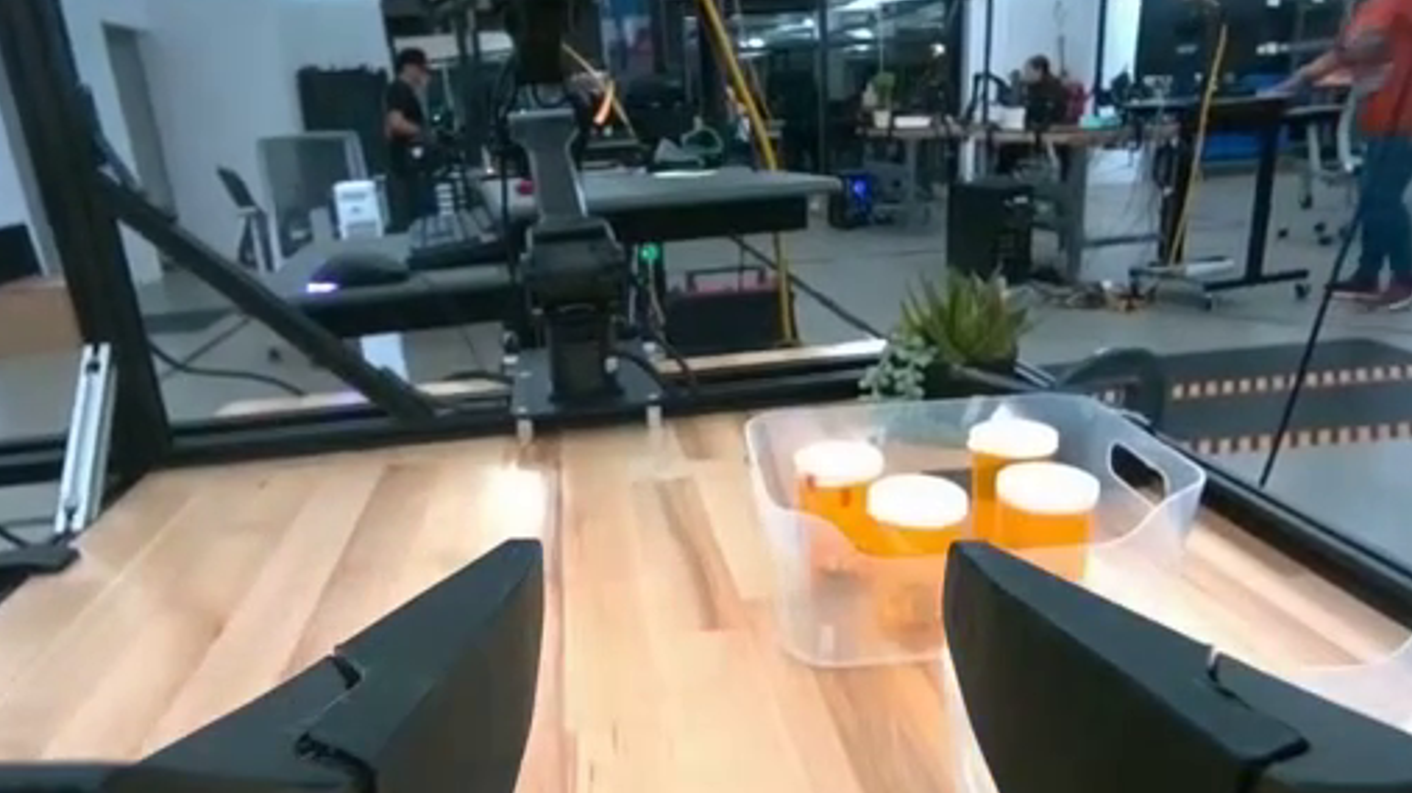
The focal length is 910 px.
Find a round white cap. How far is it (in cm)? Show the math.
Location: (1051, 488)
Edge pixels: (995, 488), (1098, 488)
Size in pixels = 1098 − 995 = 103 px
Physical size ≈ 4.5 cm
Depth = focal length × physical size ÷ size in pixels = 910 × 4.5 ÷ 103 = 39.8 cm
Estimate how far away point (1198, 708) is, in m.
0.066
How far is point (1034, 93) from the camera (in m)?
4.389
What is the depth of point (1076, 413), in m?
0.500
